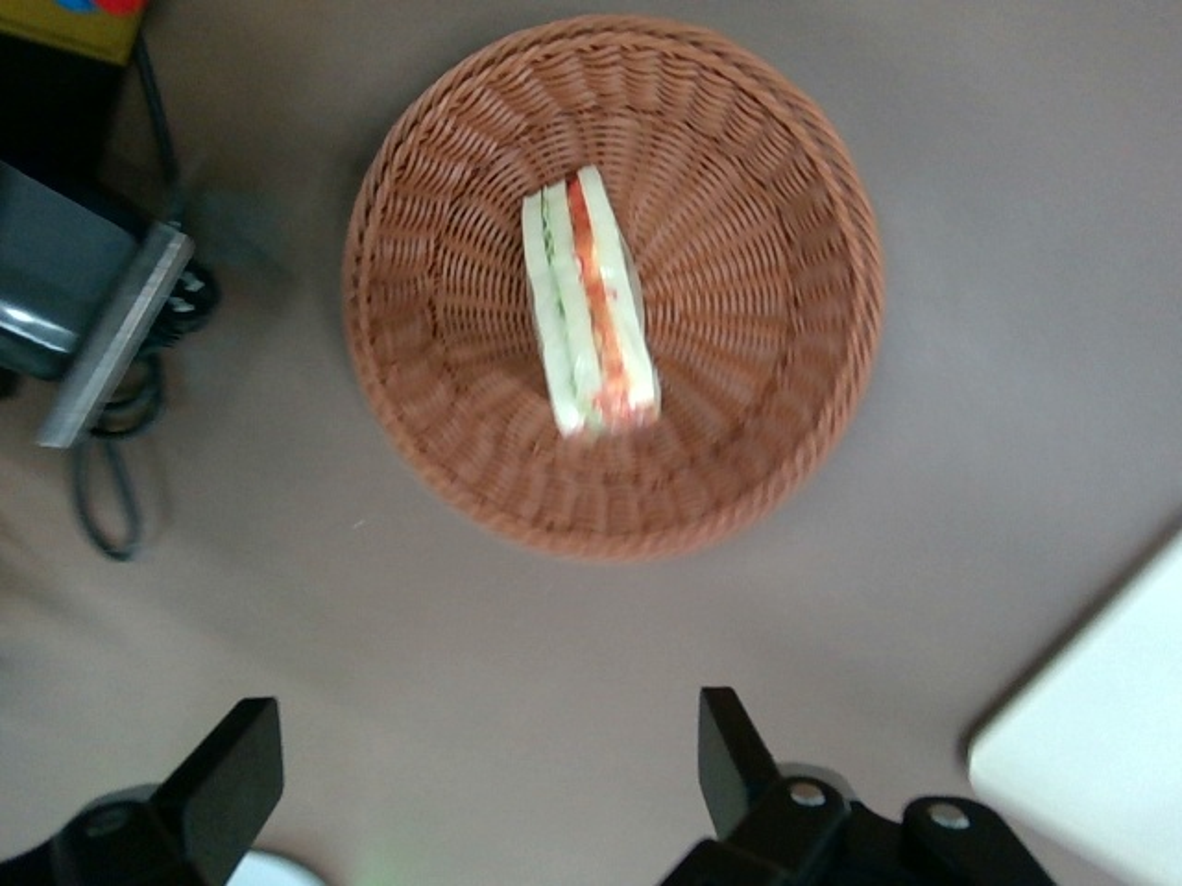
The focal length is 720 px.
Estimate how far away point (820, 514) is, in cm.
48.0
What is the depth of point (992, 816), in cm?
9.6
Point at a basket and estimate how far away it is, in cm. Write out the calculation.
Pixel: (425, 203)
Endpoints: (344, 287), (881, 287)
Span in the image = 881 - 344 = 537 px
Real span ≈ 29.4 cm
Distance = focal length * real span / span in the image = 720 * 29.4 / 537 = 39.4 cm
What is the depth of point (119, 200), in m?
0.409
